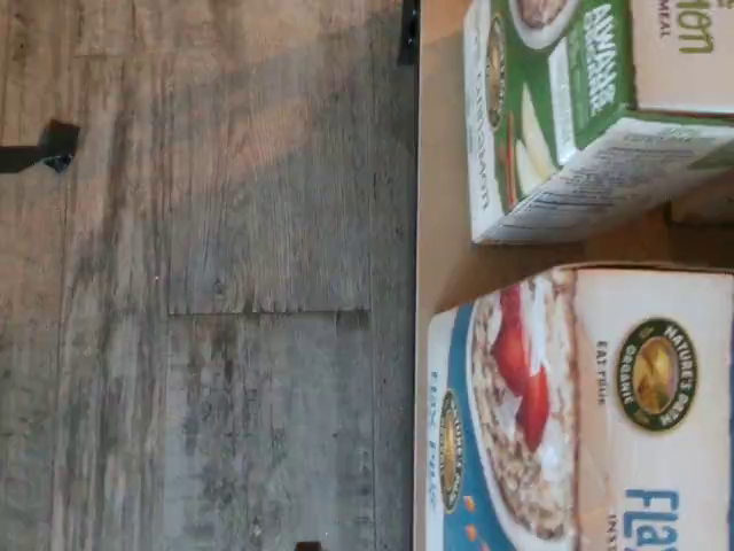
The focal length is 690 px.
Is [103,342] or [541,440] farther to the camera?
[103,342]

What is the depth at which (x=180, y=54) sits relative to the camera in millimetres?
477

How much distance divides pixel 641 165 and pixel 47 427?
0.39 meters

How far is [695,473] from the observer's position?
179 mm

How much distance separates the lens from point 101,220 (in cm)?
46.1

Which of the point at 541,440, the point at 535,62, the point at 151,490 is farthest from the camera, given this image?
the point at 151,490

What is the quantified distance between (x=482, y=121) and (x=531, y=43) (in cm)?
8.4

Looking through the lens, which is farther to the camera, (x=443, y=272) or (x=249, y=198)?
(x=249, y=198)

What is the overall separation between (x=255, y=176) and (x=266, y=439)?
6.84 inches

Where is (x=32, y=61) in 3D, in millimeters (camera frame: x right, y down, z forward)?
(-236, -155, 476)

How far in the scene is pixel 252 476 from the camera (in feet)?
1.45

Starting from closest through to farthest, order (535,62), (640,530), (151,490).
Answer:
(640,530), (535,62), (151,490)

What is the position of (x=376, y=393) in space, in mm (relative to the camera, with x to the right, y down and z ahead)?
(0, 68, 450)

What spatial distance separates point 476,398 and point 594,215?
99 millimetres

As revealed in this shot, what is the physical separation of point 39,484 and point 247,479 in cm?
13.1

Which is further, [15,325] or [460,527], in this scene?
[15,325]

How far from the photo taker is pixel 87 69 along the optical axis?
476 millimetres

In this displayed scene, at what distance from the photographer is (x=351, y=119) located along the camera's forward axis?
47.3cm

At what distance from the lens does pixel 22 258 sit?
45.8cm

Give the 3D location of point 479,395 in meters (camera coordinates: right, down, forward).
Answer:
(0.037, 0.039, 0.250)

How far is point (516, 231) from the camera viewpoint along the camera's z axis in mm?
337

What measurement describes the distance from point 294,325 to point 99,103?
201mm

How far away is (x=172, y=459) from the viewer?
44.2 centimetres
